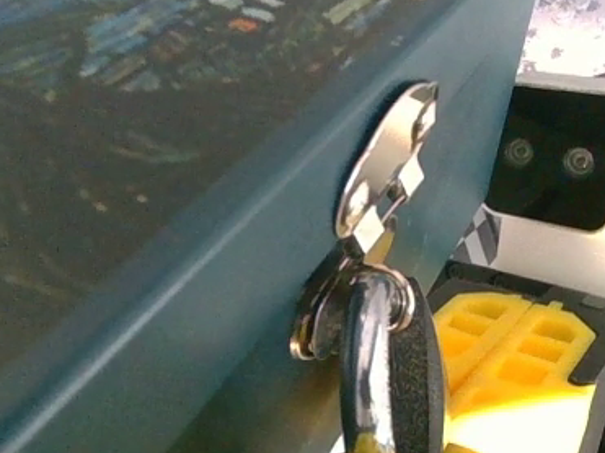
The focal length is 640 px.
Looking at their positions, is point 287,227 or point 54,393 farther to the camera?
point 287,227

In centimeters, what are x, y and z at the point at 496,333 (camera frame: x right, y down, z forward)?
(4.7, 2.6, 15.0)

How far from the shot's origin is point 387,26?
7.7 centimetres

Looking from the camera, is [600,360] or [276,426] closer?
[276,426]

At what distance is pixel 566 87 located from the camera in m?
0.173

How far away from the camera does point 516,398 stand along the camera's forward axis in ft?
0.417

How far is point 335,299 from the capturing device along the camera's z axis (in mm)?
80

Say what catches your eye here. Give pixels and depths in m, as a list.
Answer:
- blue tin (101, 196): 0.057 m

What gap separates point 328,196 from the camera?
71 millimetres

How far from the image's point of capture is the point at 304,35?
2.93 inches

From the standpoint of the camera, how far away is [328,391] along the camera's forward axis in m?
0.100

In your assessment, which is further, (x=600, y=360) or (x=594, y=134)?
(x=594, y=134)

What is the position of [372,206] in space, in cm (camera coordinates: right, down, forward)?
(0.9, -0.3, 8.0)

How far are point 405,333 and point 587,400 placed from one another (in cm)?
6.8

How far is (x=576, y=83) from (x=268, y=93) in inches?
5.38

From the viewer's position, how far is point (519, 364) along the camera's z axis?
0.456ft

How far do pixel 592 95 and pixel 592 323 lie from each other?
2.48 inches

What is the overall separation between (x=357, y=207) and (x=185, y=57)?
0.025 metres
